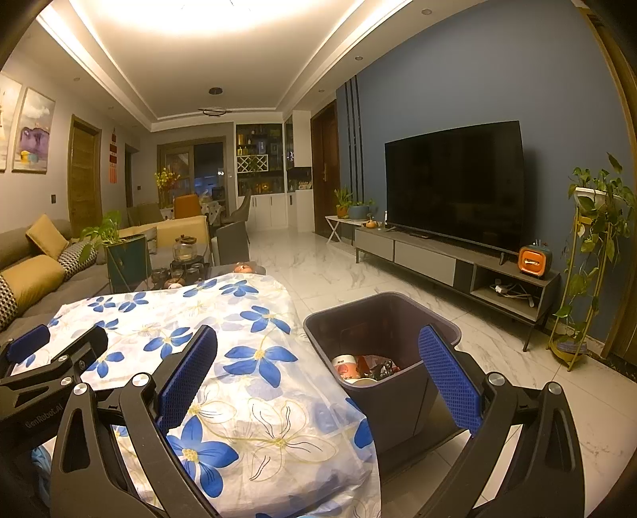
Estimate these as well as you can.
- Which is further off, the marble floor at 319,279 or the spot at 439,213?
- The marble floor at 319,279.
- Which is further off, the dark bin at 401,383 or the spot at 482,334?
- The spot at 482,334.
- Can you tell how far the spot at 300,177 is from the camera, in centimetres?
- 474.1cm.
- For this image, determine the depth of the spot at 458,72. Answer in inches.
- 50.4in.
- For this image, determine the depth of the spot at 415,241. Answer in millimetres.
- 1877mm.
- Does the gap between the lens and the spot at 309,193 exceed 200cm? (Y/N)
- Y.
